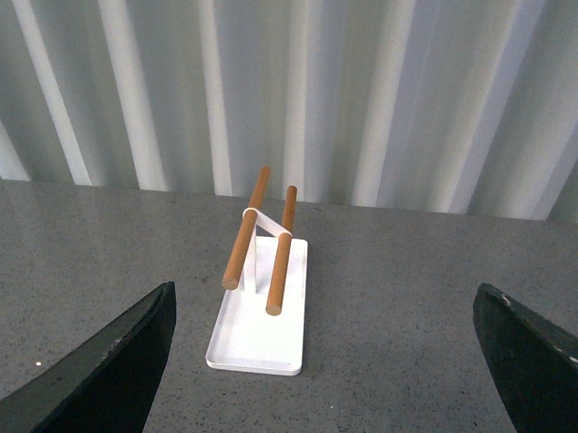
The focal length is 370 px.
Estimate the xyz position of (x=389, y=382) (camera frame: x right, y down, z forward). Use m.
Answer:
(0.108, 0.179, 0.387)

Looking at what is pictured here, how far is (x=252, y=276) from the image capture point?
46.9 cm

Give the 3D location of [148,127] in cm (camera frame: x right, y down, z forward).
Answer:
(-25.5, -16.2, 65.9)

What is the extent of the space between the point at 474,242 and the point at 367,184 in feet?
0.701

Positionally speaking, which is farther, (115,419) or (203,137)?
(203,137)

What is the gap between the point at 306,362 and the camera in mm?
404

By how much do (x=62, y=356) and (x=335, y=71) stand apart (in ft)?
1.818

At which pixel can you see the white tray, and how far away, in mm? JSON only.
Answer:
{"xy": [257, 339], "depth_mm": 424}

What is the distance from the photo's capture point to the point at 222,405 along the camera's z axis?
356 mm

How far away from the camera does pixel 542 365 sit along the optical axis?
7.6 centimetres

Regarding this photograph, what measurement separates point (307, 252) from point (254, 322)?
171mm

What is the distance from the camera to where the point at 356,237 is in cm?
62.8

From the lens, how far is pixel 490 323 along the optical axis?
9.3 centimetres

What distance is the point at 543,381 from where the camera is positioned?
7.6 centimetres

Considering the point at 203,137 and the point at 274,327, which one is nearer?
the point at 274,327

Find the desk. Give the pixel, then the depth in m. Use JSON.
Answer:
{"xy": [407, 299], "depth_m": 0.499}

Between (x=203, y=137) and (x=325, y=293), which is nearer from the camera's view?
(x=325, y=293)

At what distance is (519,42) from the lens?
0.549m

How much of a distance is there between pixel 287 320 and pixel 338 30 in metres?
0.441
